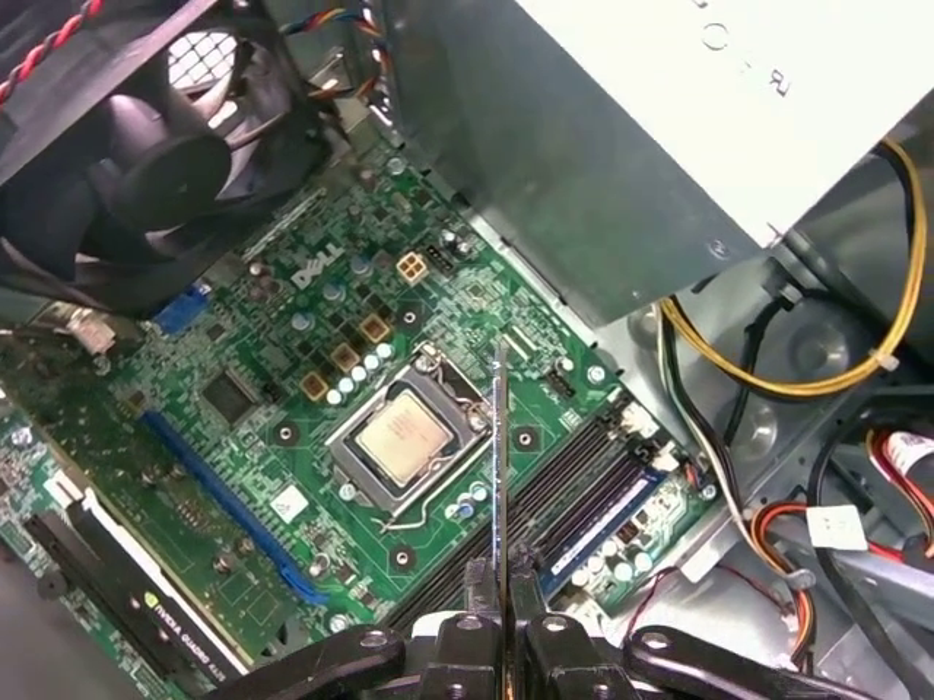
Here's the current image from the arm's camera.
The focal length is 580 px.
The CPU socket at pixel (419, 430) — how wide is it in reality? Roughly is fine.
5 cm
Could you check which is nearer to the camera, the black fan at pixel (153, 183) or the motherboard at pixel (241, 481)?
the black fan
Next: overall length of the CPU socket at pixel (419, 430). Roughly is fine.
7 cm
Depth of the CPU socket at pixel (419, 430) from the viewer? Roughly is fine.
25 cm
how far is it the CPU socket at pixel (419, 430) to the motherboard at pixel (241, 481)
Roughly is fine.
8 cm
